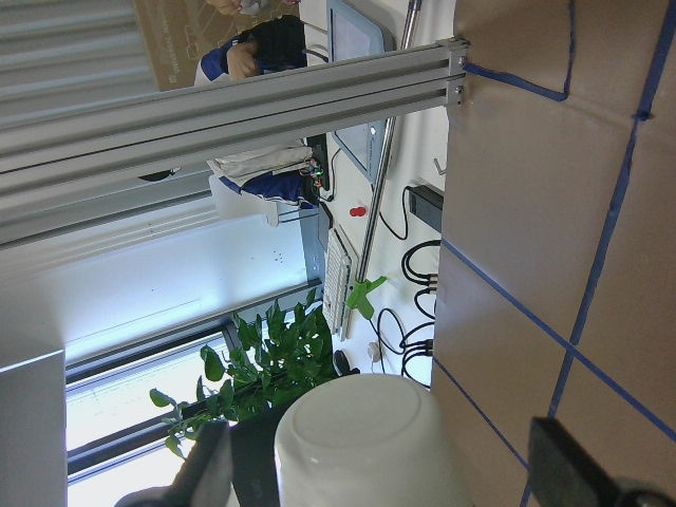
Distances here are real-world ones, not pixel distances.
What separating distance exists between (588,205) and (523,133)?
0.324 feet

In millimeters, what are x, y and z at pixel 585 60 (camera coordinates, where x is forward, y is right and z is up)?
(403, 202, 159)

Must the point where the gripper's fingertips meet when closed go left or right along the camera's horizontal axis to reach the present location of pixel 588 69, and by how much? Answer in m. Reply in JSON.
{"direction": "right", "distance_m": 0.192}

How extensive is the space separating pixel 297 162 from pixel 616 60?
1.32 metres

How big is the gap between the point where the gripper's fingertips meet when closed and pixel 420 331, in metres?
0.81

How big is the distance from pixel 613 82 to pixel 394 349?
2.905ft

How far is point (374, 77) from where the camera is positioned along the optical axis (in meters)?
0.49

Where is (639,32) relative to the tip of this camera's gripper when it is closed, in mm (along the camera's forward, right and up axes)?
(194, 206, 219)

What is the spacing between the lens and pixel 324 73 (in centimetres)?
46.9

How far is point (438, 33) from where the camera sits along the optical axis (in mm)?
685

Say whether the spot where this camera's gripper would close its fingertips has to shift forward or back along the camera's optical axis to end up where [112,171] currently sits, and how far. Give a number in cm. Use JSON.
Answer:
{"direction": "forward", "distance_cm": 26.8}

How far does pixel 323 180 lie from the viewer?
127.7cm

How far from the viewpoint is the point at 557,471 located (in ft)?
0.41

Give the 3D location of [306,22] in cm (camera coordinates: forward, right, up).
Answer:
(110.1, -7.5, 51.8)

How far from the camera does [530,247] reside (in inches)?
20.90

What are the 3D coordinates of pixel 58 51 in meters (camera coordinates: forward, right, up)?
(2.800, -1.613, 1.160)

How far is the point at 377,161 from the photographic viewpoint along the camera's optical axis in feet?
2.95

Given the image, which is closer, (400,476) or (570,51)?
(400,476)

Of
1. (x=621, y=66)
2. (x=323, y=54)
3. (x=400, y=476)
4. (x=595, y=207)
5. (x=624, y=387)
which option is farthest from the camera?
(x=323, y=54)

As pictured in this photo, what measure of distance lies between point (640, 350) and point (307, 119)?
1.224 feet

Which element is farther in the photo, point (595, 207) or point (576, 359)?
point (576, 359)

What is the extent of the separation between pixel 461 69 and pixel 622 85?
0.18 meters

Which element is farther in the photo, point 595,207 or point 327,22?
point 327,22

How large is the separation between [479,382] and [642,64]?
1.608ft

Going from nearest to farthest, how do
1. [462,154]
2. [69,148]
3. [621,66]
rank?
[621,66] < [69,148] < [462,154]

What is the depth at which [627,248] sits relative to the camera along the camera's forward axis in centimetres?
41.9

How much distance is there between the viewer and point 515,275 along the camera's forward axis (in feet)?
1.86
